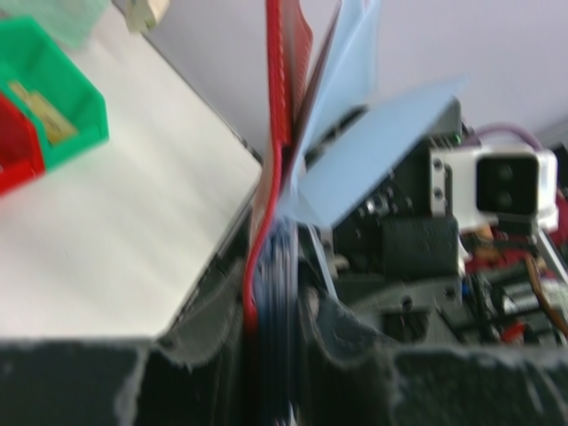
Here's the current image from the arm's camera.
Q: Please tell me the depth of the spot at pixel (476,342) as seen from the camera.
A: 3902 mm
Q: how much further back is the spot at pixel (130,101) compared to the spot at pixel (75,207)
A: 166 mm
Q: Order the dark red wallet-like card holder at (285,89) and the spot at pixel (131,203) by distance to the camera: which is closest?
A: the dark red wallet-like card holder at (285,89)
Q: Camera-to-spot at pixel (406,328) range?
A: 976 mm
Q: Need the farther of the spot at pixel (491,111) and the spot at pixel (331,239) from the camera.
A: the spot at pixel (491,111)
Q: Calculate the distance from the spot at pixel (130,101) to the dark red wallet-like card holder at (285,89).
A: 674 mm
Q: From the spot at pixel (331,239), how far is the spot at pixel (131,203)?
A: 415 mm
